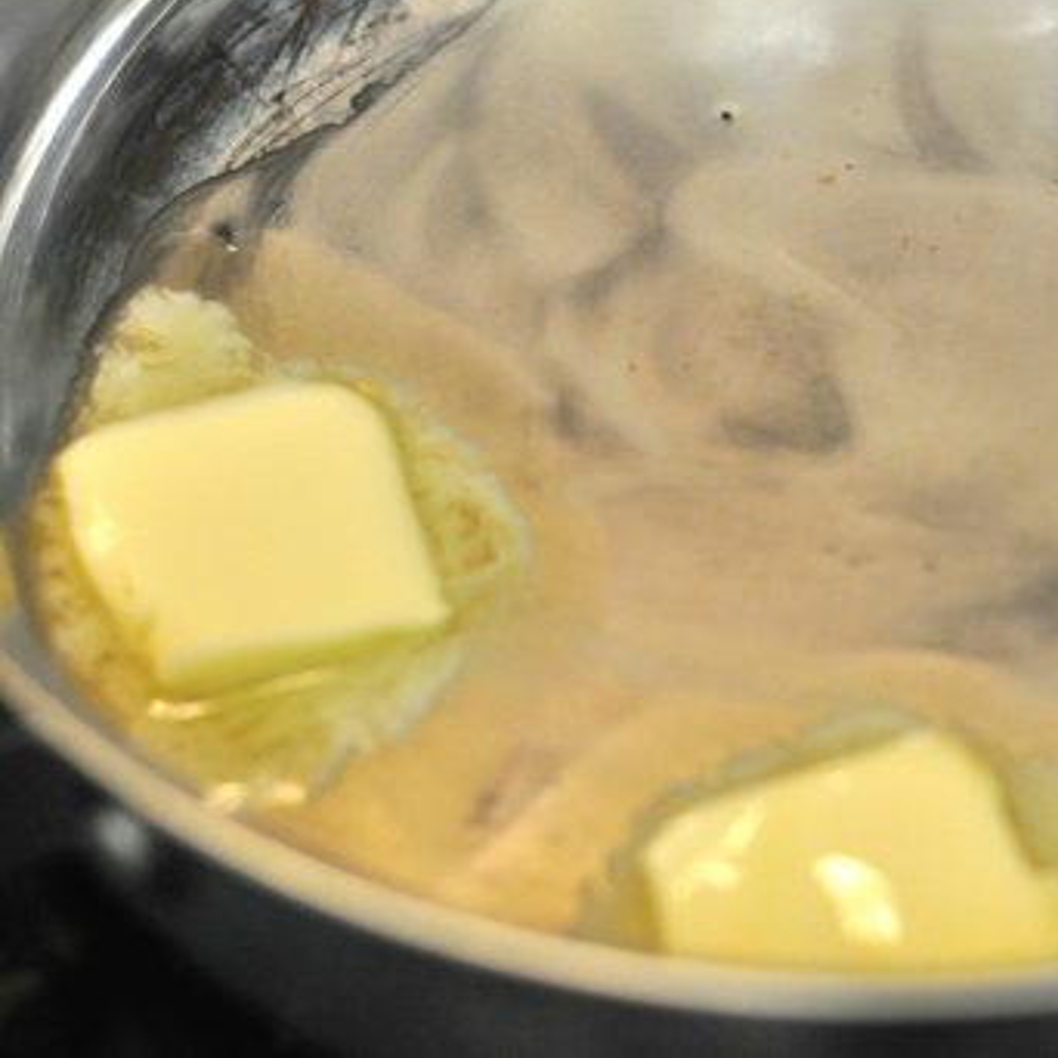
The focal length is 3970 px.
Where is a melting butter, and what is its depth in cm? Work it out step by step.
Position in the image: (261, 555)
Edge pixels: (88, 382), (416, 716)
Apparent span = sqrt((416 - 88)^2 + (716 - 382)^2) = 468 px
Actual span ≈ 4.7 cm
Distance from the camera = focal length * actual span / apparent span = 3970 * 4.7 / 468 = 39.9 cm
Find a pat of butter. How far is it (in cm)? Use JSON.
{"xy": [861, 870], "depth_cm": 36.3}
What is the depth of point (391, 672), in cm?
39.7
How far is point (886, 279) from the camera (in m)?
0.442
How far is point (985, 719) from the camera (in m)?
0.397
